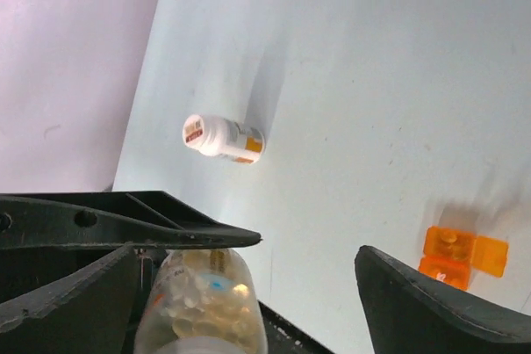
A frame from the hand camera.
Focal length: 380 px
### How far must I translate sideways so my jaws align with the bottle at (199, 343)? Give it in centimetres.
left 1.5

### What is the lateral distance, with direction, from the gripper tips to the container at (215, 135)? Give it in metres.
left 0.038

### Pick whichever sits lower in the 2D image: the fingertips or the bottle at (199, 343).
the bottle at (199, 343)

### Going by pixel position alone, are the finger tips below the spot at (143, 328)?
no

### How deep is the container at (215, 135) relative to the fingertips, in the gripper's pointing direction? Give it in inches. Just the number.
10.4

